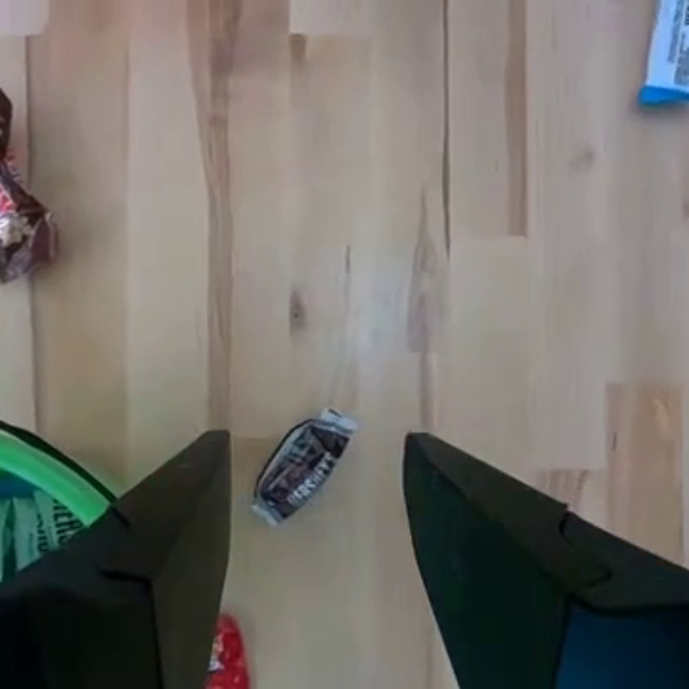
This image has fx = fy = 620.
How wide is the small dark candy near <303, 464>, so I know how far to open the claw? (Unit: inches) 1.2 in
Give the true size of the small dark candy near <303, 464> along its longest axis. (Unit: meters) 0.068 m
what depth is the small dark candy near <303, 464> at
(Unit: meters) 0.322 m
